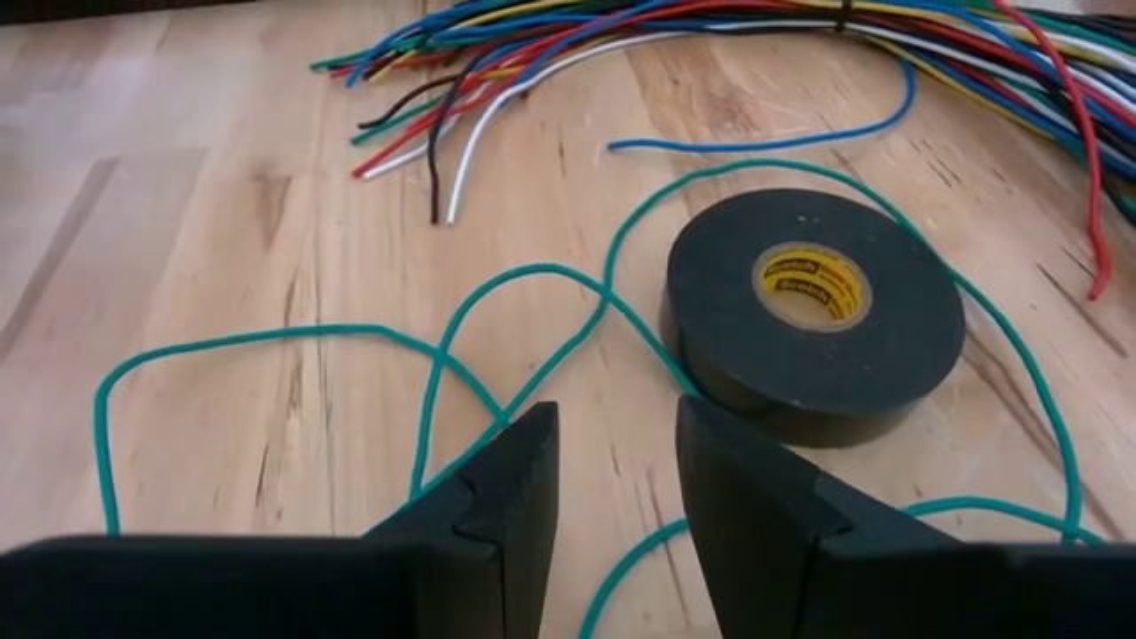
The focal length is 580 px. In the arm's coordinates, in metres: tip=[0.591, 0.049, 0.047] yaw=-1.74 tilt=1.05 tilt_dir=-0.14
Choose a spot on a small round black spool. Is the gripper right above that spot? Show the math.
Small round black spool: at (826, 375)
Spot straight below the gripper: (622, 507)
Offset right in the image ≈ 0.050 m
Offset up in the image ≈ 0.024 m
Image right, in the arm's axes = (cos(yaw), sin(yaw)) = (cos(-1.74), sin(-1.74)) = (-0.168, -0.986)
Image up, in the arm's axes = (-sin(yaw), cos(yaw)) = (0.986, -0.168)
Move = offset right × image right + offset up × image up = 0.050 × (-0.168, -0.986) + 0.024 × (0.986, -0.168) = (0.015, -0.053) m
Goal = tip + move = (0.591, 0.049) + (0.015, -0.053) = (0.606, -0.004) m
Length of the move = √(0.015² + (-0.053)²) = 0.055 m
Lined up (within 0.02 m)? 0.055 ≥ 0.02, so no
